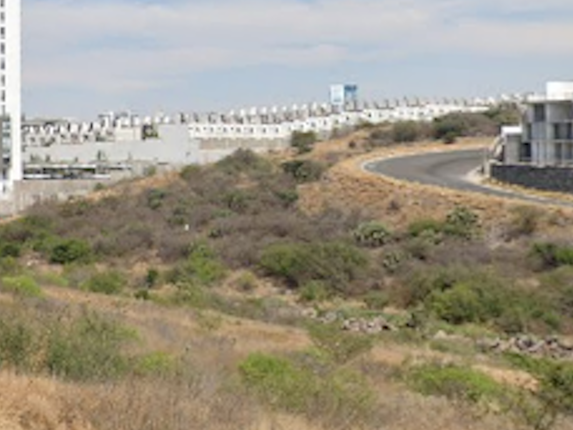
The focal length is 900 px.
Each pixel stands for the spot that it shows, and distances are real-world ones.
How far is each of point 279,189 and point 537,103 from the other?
17835 millimetres

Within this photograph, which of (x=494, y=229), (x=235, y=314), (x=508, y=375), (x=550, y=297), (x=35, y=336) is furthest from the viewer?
(x=494, y=229)

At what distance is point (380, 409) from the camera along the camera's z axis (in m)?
13.5

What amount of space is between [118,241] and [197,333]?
2879 cm

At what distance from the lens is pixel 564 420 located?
647 inches

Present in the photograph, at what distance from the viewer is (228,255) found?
4559 cm

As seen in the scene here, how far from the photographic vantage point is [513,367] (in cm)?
2395

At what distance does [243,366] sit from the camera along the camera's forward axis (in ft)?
48.1

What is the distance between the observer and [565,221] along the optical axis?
47117mm

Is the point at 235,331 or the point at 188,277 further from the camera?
the point at 188,277

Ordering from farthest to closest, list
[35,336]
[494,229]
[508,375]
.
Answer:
[494,229]
[508,375]
[35,336]

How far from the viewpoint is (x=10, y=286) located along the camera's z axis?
88.3 feet

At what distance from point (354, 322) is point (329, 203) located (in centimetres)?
2275

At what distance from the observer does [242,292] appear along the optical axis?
39.9 meters

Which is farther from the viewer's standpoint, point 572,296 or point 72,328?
point 572,296

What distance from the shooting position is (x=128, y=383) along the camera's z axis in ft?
33.1

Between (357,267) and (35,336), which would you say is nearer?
(35,336)

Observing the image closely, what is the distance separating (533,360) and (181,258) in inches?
966

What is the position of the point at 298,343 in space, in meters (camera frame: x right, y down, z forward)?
(0.05, 3.01, 23.04)

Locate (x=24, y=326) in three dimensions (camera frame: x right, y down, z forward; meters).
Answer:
(-3.93, 1.75, 13.34)

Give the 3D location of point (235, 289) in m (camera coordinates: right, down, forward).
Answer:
(-2.45, 3.21, 40.59)

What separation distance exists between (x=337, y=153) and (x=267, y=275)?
36.3m

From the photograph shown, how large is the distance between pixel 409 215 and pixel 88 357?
40040mm
